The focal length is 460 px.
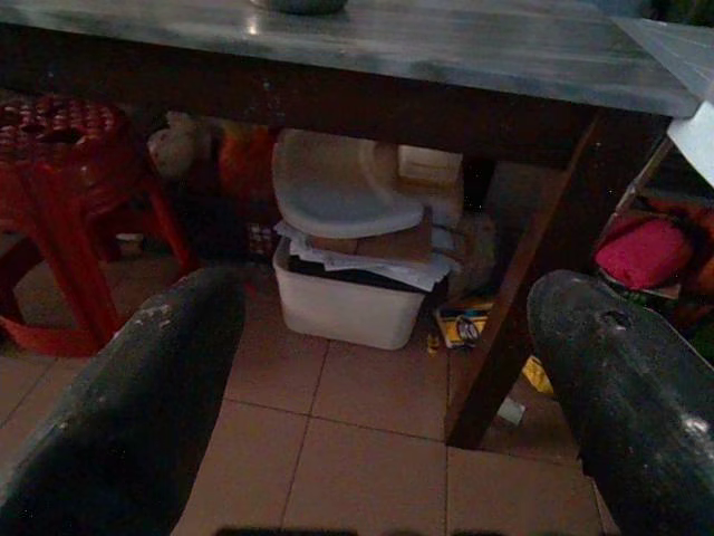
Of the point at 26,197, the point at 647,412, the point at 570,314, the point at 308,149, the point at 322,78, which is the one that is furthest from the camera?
the point at 308,149

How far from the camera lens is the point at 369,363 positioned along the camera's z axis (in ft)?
3.19

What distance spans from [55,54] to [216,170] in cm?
61.4

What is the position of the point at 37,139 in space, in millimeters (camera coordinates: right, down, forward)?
(-513, -203, 713)

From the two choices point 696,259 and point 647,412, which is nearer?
point 647,412

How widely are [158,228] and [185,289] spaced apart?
102.8cm

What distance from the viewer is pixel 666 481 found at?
0.196 feet

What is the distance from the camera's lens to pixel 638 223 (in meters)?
0.95

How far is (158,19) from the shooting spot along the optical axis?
411mm

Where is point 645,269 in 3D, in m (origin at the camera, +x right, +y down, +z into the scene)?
(0.561, 0.004, 0.899)

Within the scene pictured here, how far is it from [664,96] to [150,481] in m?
0.47

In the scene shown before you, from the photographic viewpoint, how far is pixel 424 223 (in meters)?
0.94

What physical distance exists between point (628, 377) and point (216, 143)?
1141 mm

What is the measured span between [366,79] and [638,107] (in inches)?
9.40

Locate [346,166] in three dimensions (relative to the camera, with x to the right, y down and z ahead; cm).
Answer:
(-3.5, -22.2, 100.5)

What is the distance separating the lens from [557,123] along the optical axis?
43.1 cm

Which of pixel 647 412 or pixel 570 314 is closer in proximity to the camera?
pixel 647 412

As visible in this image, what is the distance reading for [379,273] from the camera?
858 mm

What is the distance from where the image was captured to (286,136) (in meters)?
1.07

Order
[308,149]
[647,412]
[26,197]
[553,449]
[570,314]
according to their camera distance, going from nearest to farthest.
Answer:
[647,412] < [570,314] < [26,197] < [553,449] < [308,149]

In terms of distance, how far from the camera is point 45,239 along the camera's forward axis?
68.4cm

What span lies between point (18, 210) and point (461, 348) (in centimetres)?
83.9

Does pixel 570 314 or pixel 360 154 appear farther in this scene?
pixel 360 154
